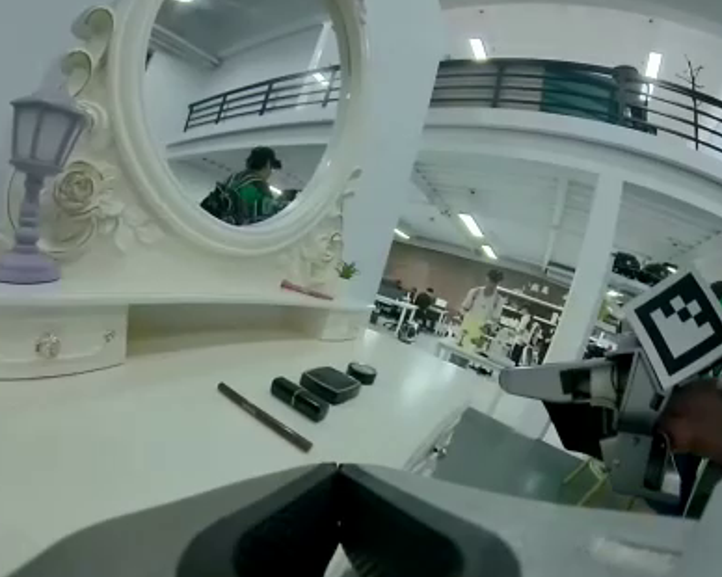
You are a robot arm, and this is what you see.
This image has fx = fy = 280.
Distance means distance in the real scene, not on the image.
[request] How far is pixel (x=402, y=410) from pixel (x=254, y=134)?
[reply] 478 cm
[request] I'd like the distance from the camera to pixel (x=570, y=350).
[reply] 201 cm
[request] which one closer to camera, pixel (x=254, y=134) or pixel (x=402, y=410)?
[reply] pixel (x=402, y=410)
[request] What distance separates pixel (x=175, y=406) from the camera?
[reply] 22 cm
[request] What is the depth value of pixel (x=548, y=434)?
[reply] 210 cm
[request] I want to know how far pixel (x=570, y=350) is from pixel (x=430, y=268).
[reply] 313 cm
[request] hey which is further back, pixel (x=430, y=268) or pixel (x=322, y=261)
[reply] pixel (x=430, y=268)
